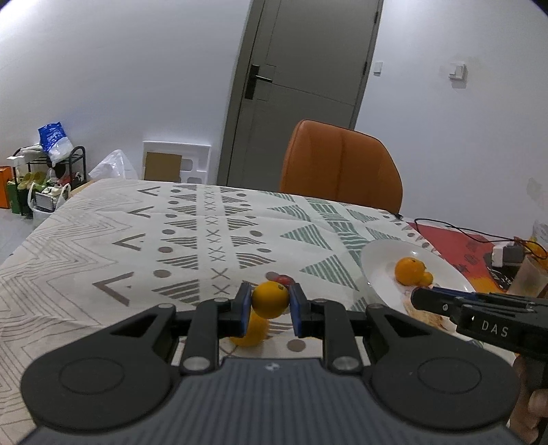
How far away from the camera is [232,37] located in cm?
124.9

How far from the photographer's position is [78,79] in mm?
1123

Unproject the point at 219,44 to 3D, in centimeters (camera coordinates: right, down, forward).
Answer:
(-33.0, -114.6, 125.8)

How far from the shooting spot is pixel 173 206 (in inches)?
15.51

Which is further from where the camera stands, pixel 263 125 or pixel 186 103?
pixel 263 125

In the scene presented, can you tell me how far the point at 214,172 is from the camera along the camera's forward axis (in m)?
1.669

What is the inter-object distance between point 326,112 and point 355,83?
1.068 ft

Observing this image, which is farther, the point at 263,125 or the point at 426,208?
the point at 263,125

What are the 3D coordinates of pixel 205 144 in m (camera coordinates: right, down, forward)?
(-0.436, -0.551, 1.574)

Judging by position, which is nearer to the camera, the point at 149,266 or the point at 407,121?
the point at 149,266

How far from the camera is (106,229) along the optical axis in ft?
0.985

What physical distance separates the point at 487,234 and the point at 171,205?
1013 mm

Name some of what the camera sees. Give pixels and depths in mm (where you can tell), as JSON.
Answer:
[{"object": "rack", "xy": [84, 164], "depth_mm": 1396}, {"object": "cup", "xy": [529, 277]}, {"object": "white plate", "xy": [377, 260], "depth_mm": 336}]

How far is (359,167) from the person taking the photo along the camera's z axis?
0.831 metres

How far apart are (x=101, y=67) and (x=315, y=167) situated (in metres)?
1.578

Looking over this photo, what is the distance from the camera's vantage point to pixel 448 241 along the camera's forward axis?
0.548 meters

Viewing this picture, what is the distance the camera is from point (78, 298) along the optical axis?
19.0cm

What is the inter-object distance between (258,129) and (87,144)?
1.231 meters
